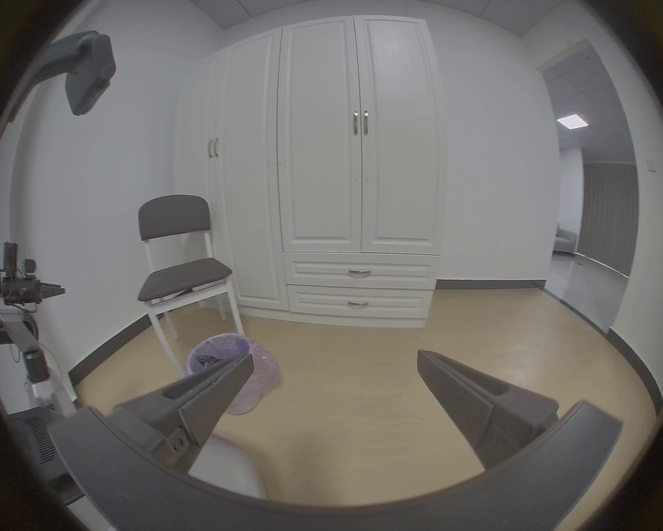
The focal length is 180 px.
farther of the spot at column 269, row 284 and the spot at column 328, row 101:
the spot at column 269, row 284
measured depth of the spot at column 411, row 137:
0.651 m
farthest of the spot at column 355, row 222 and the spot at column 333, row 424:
the spot at column 355, row 222
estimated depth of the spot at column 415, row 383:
0.620 m
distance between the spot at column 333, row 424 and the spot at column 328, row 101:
1.304 m
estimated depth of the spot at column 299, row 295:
0.994 m
